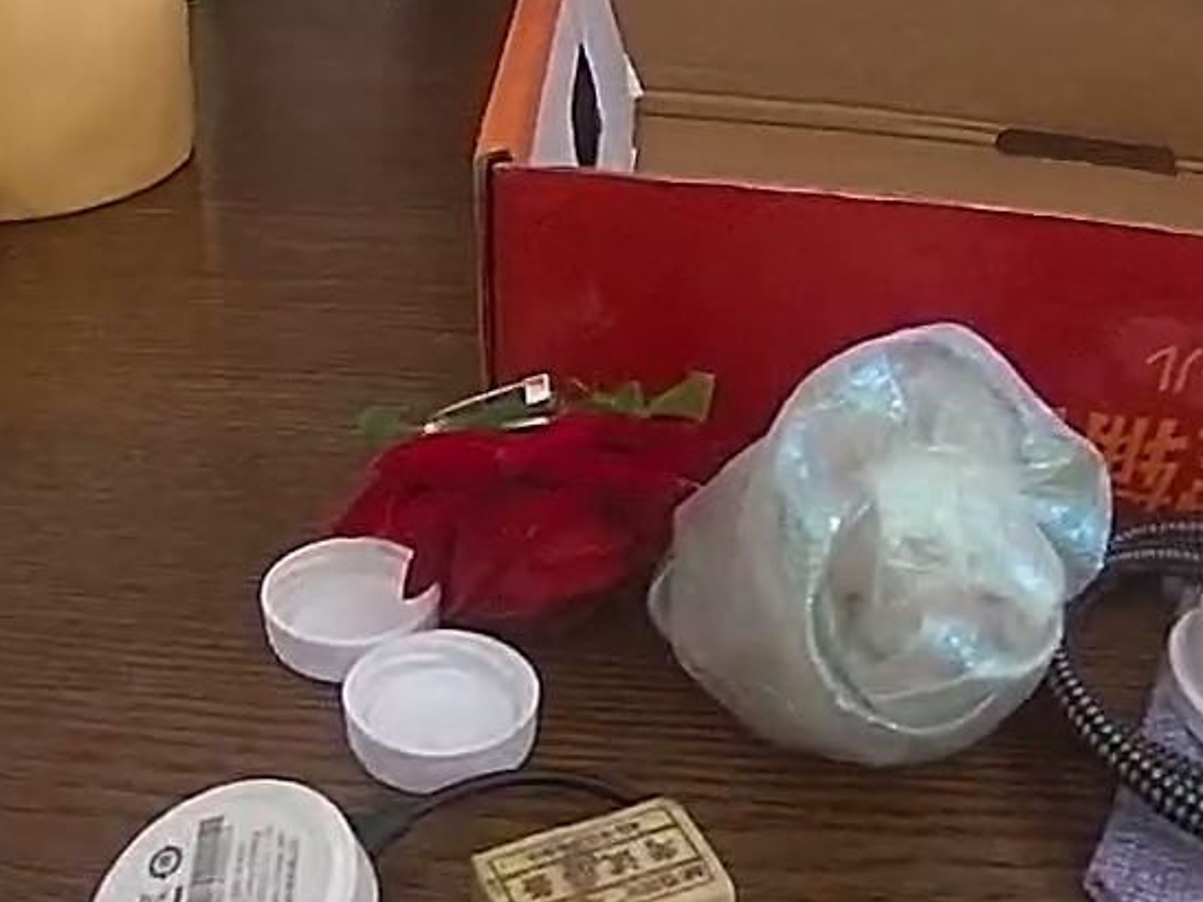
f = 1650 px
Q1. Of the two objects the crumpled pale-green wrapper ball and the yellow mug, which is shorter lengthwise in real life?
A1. crumpled pale-green wrapper ball

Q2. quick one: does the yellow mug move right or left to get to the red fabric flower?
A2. right

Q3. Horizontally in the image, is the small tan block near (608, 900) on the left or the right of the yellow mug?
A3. right

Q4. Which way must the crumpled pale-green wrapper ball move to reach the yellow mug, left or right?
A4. left

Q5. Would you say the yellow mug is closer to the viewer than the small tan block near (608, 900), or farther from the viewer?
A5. farther

